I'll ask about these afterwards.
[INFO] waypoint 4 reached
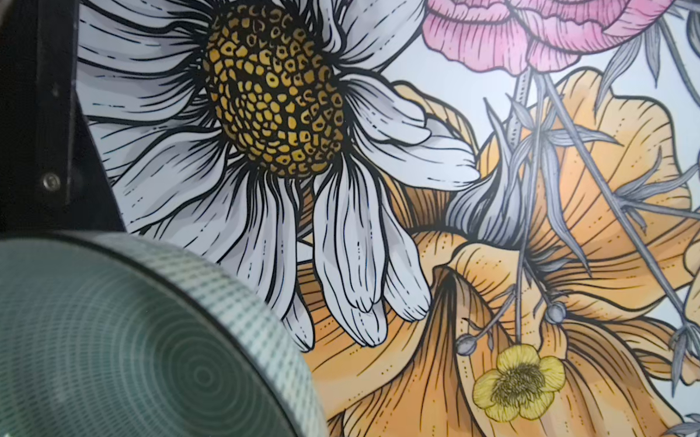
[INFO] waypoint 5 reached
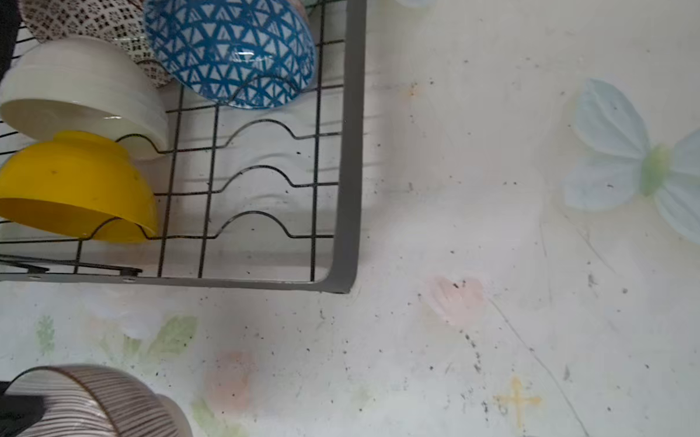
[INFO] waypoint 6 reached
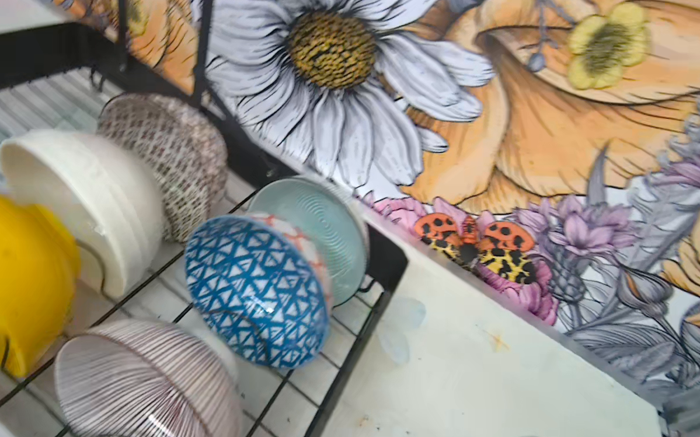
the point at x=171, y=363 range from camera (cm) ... 18.5
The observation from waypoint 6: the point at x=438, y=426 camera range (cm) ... 33.7
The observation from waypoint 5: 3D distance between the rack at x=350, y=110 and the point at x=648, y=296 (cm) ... 20.2
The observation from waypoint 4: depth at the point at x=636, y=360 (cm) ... 29.3
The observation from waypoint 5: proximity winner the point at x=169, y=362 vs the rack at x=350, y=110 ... rack at x=350, y=110
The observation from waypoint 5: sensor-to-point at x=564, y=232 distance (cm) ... 25.6
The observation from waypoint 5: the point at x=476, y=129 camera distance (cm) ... 28.6
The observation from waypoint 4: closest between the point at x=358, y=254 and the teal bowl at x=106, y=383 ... teal bowl at x=106, y=383
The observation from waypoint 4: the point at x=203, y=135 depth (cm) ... 24.4
